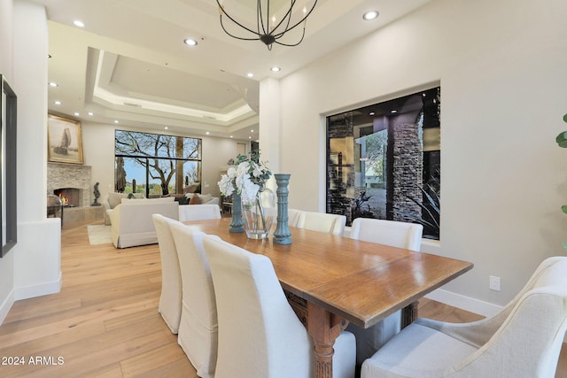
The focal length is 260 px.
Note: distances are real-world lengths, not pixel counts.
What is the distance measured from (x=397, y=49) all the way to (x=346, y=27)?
0.64 meters

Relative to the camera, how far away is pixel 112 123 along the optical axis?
8477 mm

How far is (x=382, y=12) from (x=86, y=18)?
3.27 m

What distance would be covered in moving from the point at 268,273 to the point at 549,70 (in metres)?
2.64

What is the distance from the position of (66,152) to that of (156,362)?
8368 millimetres

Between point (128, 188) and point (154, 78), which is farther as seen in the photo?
point (128, 188)

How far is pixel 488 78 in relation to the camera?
227 centimetres

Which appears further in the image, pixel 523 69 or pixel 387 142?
pixel 387 142

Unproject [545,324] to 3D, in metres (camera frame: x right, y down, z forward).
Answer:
(0.72, 0.37, 0.70)

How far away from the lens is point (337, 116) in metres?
3.81

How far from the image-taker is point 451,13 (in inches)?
98.1

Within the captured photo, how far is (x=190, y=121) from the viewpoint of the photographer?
9016mm

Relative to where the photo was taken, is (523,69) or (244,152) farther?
(244,152)

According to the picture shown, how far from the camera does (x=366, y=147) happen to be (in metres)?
3.48

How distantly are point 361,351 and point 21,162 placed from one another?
11.5 feet

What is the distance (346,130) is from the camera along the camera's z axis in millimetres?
3725

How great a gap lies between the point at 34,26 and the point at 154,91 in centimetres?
491

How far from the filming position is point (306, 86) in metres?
4.09

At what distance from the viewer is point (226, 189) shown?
78.6 inches

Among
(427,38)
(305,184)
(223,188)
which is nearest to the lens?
(223,188)

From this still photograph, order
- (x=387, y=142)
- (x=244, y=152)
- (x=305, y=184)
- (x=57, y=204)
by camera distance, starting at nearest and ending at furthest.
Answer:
1. (x=387, y=142)
2. (x=305, y=184)
3. (x=57, y=204)
4. (x=244, y=152)

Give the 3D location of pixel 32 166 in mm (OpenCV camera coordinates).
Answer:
(-2571, -227, 2625)

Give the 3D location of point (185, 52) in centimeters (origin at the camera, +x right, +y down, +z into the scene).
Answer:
(-138, -192, 361)
